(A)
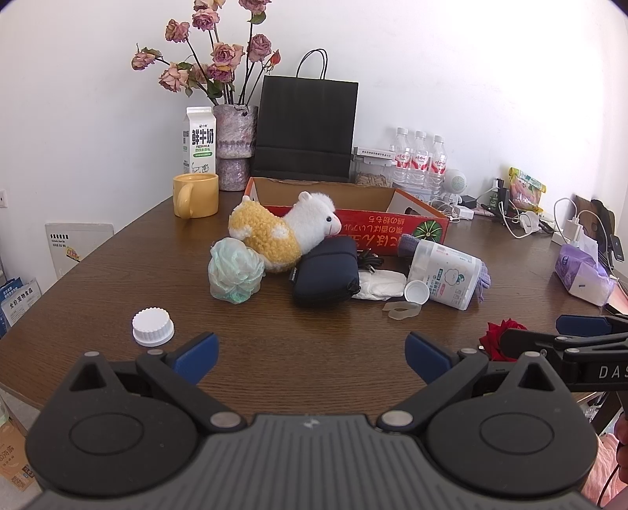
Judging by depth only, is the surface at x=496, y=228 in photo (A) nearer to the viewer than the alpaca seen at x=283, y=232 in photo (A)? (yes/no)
no
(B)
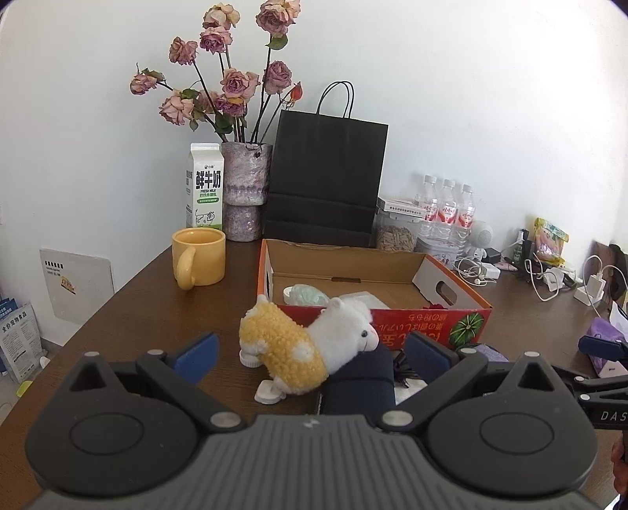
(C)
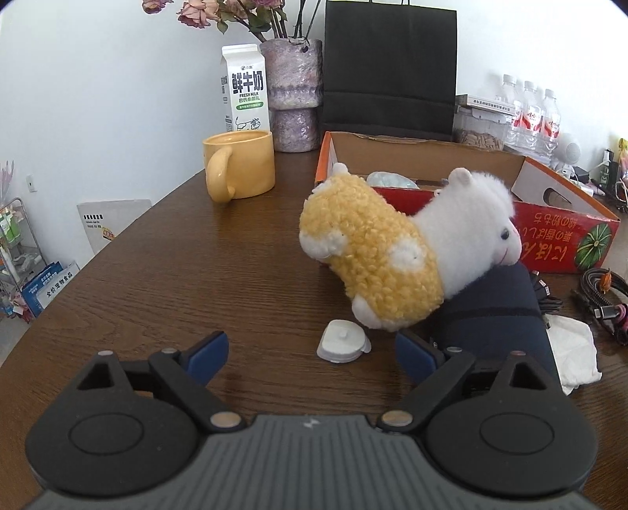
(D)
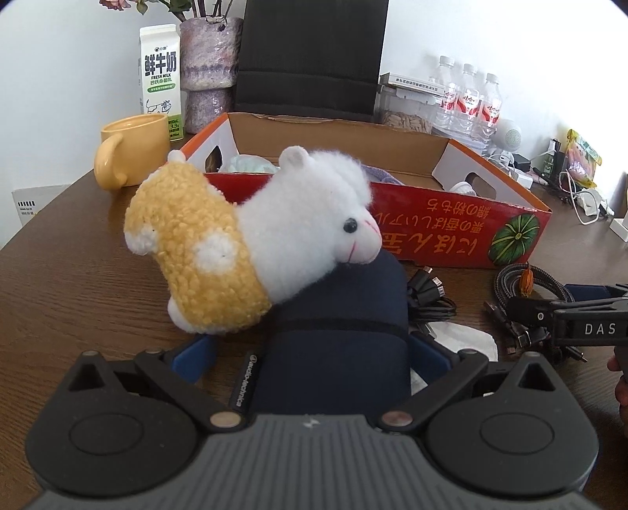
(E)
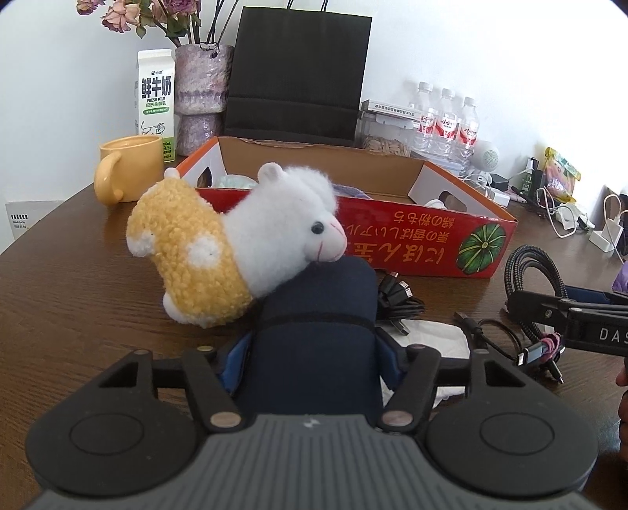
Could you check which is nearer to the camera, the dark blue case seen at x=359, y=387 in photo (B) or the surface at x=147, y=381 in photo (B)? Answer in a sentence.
Of the dark blue case seen at x=359, y=387 in photo (B) and the surface at x=147, y=381 in photo (B), the camera is closer to the surface at x=147, y=381 in photo (B).
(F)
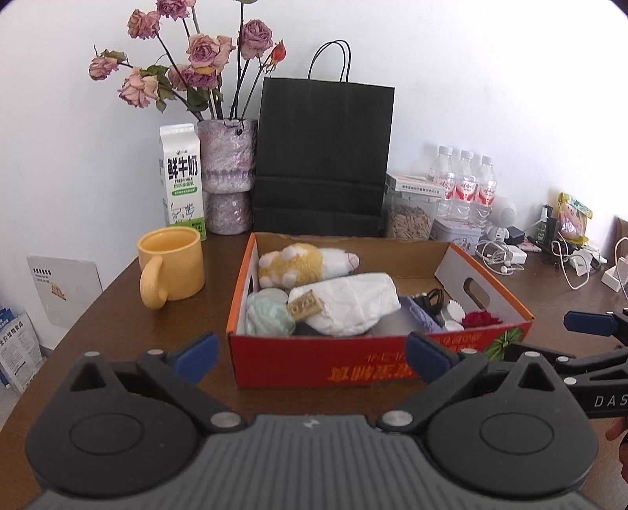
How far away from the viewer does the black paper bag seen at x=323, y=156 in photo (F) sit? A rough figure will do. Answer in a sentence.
The black paper bag seen at x=323, y=156 in photo (F) sits 537 mm from the camera.
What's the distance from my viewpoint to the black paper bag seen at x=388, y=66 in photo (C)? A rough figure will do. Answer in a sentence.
The distance between the camera and the black paper bag seen at x=388, y=66 in photo (C) comes out to 445 mm.
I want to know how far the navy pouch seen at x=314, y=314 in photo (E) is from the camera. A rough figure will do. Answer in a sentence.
The scene depth at the navy pouch seen at x=314, y=314 in photo (E) is 138 mm.
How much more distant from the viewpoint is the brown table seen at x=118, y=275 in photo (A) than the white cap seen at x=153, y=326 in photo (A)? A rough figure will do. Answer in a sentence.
Seen from the camera, the brown table seen at x=118, y=275 in photo (A) lies further off than the white cap seen at x=153, y=326 in photo (A) by about 98 mm.
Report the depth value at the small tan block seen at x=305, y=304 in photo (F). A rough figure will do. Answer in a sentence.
The distance from the camera to the small tan block seen at x=305, y=304 in photo (F) is 294 mm.
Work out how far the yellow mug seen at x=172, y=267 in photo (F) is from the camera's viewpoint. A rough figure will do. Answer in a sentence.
From the lens, the yellow mug seen at x=172, y=267 in photo (F) is about 353 mm away.
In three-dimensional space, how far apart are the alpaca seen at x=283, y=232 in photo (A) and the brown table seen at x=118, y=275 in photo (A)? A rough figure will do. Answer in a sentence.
From the alpaca seen at x=283, y=232 in photo (A) to the brown table seen at x=118, y=275 in photo (A) it is 228 mm.
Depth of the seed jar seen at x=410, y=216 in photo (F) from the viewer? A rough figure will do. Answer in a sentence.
The seed jar seen at x=410, y=216 in photo (F) appears at a camera distance of 579 mm.
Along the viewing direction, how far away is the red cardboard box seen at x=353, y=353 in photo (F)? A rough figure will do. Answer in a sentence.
The red cardboard box seen at x=353, y=353 in photo (F) is at a depth of 241 mm.
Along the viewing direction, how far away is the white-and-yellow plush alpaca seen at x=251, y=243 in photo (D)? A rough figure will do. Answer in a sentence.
Measured from the camera, the white-and-yellow plush alpaca seen at x=251, y=243 in photo (D) is 127 mm away.
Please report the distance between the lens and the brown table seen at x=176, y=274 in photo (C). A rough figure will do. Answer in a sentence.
The z-distance from the camera to the brown table seen at x=176, y=274 in photo (C) is 236 mm.
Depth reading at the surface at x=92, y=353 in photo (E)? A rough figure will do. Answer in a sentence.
The surface at x=92, y=353 in photo (E) lies at roughly 142 mm from the camera.
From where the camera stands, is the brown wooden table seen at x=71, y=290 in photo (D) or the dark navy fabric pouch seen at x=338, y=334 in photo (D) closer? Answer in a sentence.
Between the brown wooden table seen at x=71, y=290 in photo (D) and the dark navy fabric pouch seen at x=338, y=334 in photo (D), the one closer to the camera is the dark navy fabric pouch.
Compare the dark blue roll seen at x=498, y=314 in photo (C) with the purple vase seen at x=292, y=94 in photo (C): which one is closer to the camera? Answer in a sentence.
In the depth comparison of the dark blue roll seen at x=498, y=314 in photo (C) and the purple vase seen at x=292, y=94 in photo (C), the closer one is the dark blue roll.
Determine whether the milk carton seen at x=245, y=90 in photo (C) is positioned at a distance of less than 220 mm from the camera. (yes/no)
no
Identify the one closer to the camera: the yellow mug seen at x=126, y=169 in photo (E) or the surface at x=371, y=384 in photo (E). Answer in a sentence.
From the camera's viewpoint, the closer of the yellow mug seen at x=126, y=169 in photo (E) and the surface at x=371, y=384 in photo (E) is the surface at x=371, y=384 in photo (E).
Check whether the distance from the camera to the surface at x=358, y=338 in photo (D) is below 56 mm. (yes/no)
no
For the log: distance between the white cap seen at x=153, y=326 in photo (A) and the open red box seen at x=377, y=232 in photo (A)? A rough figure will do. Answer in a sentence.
The white cap seen at x=153, y=326 in photo (A) and the open red box seen at x=377, y=232 in photo (A) are 332 mm apart.
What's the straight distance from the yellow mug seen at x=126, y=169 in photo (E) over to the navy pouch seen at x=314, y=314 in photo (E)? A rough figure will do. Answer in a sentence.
A string stretched from the yellow mug seen at x=126, y=169 in photo (E) to the navy pouch seen at x=314, y=314 in photo (E) would measure 324 mm.
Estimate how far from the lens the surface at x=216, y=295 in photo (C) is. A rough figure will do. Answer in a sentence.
The z-distance from the camera to the surface at x=216, y=295 in photo (C) is 214 mm.
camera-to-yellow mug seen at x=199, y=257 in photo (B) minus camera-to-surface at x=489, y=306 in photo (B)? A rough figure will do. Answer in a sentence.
The depth gap between the surface at x=489, y=306 in photo (B) and the farther yellow mug seen at x=199, y=257 in photo (B) is 81 mm.
